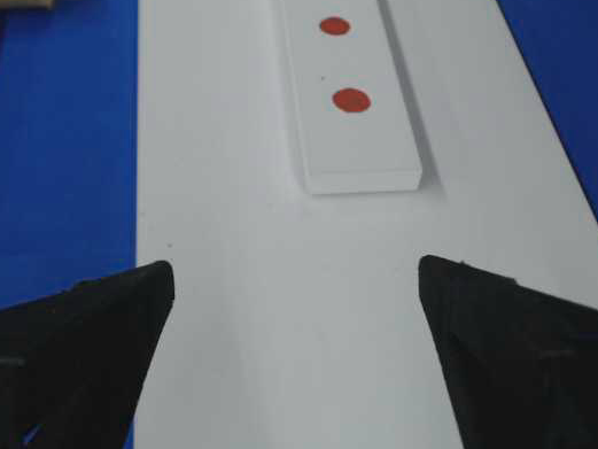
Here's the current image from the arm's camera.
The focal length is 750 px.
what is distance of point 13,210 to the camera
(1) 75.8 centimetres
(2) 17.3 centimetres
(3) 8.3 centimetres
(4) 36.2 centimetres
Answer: (4) 36.2 centimetres
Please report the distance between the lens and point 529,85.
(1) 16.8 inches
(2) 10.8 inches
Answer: (1) 16.8 inches
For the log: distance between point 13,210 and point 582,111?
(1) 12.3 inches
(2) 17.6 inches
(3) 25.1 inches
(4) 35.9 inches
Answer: (1) 12.3 inches
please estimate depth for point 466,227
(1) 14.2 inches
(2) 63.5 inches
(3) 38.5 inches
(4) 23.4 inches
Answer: (1) 14.2 inches
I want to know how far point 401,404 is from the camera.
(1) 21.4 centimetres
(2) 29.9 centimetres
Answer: (2) 29.9 centimetres
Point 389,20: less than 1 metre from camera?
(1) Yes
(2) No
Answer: (1) Yes
